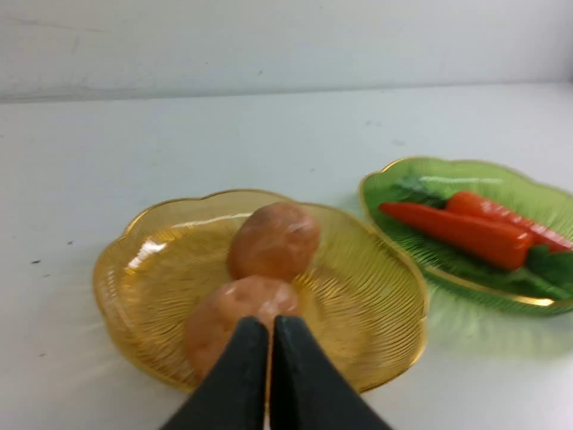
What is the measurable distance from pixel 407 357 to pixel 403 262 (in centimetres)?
10.9

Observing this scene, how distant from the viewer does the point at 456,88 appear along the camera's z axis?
0.99 m

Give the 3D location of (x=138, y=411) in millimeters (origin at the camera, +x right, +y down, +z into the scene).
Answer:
(-94, 126, 340)

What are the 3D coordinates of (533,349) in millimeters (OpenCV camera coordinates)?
(202, 110, 451)

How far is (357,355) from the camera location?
1.272 feet

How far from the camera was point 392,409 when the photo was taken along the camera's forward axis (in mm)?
376

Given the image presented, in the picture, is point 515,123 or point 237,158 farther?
point 515,123

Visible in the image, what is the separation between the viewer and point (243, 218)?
0.49 metres

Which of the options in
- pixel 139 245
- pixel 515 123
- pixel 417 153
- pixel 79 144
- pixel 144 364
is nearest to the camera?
pixel 144 364

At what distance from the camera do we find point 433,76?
982mm

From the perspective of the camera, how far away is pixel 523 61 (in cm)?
105.4

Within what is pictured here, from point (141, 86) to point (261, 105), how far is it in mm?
172

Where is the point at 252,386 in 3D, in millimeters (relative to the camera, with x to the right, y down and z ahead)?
(-5, 27, 85)

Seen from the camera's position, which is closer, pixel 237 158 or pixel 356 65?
pixel 237 158

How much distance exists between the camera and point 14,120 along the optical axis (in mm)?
628

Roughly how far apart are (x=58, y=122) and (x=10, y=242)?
23.6cm

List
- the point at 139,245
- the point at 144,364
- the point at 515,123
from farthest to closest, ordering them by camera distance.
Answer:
the point at 515,123 > the point at 139,245 > the point at 144,364

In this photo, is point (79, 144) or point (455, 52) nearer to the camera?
point (79, 144)

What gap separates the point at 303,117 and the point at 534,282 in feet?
1.28

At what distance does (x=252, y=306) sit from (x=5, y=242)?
25.0 cm

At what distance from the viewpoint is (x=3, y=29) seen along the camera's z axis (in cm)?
63.7

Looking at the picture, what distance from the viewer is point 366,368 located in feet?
1.21

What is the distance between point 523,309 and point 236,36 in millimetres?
527
